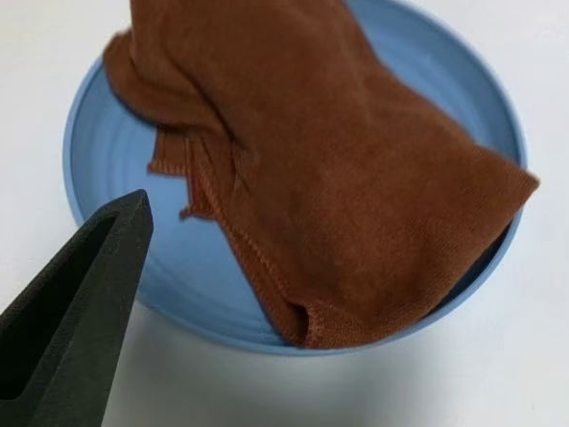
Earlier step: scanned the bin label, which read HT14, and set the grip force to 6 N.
1. Find the depth of the towel seen at (299, 136).
9.4 inches
2. How far from the towel seen at (299, 136) is the blue plate seen at (117, 166)?
3.6 inches
3. How much distance separates the camera from point (494, 87)?
11.4 inches
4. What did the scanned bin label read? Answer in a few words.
It read HT14.
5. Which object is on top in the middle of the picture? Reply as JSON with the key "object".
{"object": "brown towel"}
6. Depth estimate for the blue plate seen at (117, 166), please.
11.2 inches
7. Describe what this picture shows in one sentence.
A crumpled brown towel lies on a round blue plate, with a dark gripper finger visible at the lower left.
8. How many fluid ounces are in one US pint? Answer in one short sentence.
One US pint is 16 US fluid ounces.
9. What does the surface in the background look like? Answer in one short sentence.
It is a plain white surface.
